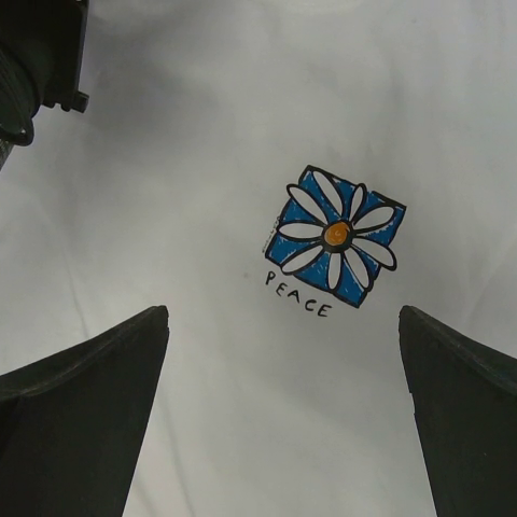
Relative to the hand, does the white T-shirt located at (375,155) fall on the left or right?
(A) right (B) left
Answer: A
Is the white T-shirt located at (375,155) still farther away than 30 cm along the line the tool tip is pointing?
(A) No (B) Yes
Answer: A
